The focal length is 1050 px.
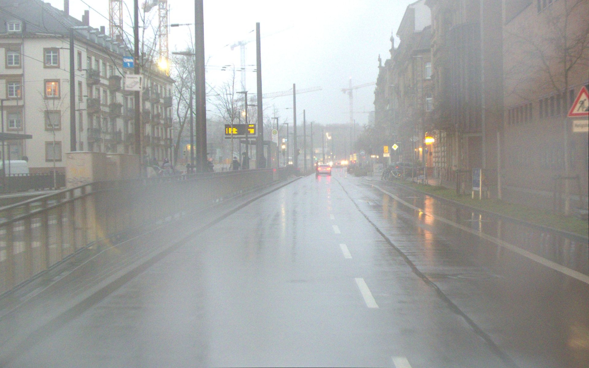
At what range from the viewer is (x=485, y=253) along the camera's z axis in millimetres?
26405

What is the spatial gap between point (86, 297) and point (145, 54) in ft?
28.8

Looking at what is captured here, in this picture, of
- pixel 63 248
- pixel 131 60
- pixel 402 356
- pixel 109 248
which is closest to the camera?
pixel 402 356

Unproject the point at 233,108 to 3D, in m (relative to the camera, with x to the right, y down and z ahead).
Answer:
(-2.65, -3.23, 47.55)

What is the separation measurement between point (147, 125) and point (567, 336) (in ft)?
40.7

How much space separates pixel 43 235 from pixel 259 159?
4308cm

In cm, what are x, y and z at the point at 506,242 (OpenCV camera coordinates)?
(534, 155, 2627)

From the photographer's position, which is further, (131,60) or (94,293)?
(131,60)

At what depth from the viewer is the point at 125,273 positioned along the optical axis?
14363 millimetres

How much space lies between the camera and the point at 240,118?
47482 mm

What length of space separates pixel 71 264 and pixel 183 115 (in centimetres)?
758

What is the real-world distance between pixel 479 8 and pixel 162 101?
2079 inches

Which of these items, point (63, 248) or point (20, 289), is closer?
point (20, 289)

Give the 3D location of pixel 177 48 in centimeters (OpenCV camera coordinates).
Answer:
(-216, -245, 1968)

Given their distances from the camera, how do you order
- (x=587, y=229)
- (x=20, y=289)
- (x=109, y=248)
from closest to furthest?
(x=20, y=289)
(x=109, y=248)
(x=587, y=229)

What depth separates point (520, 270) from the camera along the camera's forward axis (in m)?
26.2

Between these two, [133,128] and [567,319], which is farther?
[567,319]

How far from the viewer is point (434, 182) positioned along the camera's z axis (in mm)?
67132

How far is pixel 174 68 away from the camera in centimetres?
1973

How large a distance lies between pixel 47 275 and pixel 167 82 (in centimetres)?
881

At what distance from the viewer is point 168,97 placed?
64.6ft

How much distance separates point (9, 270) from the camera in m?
10.0

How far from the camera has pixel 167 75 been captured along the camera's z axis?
19797mm
